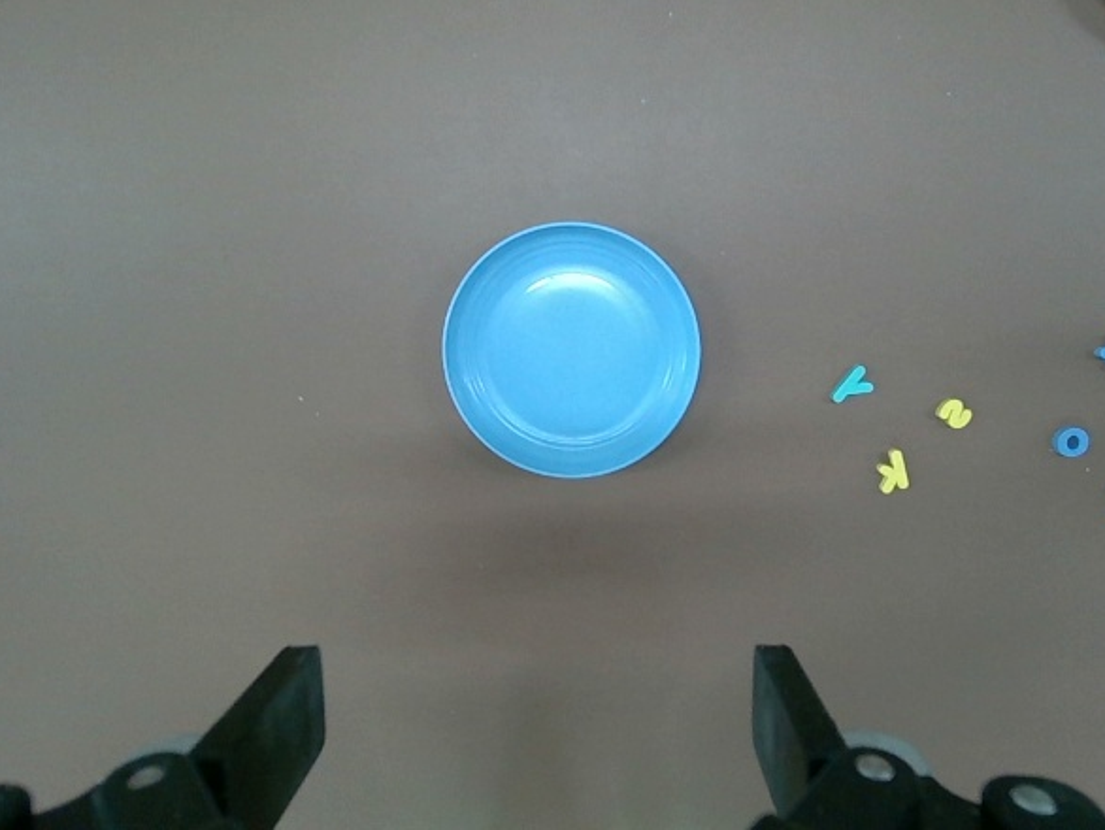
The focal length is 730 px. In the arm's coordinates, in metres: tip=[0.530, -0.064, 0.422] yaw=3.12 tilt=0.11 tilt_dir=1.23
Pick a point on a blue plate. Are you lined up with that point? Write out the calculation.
Blue plate: at (572, 348)
Where the gripper would land: (591, 362)
Gap right in the picture ~ -0.015 m
Gap up in the picture ~ 0.012 m
Picture right, in the arm's axes = (cos(yaw), sin(yaw)) = (cos(3.12), sin(3.12)) = (-1.000, 0.022)
Picture up, in the arm's axes = (-sin(yaw), cos(yaw)) = (-0.022, -1.000)
Move = gap right * picture right + gap up * picture up = -0.015 * (-1.000, 0.022) + 0.012 * (-0.022, -1.000) = (0.015, -0.012) m
Target = tip + move = (0.530, -0.064) + (0.015, -0.012) = (0.545, -0.076) m
Distance to move = sqrt(0.015**2 + (-0.012)**2) = 0.019 m
Lined up (within 0.02 m)? 0.019 < 0.02, so yes
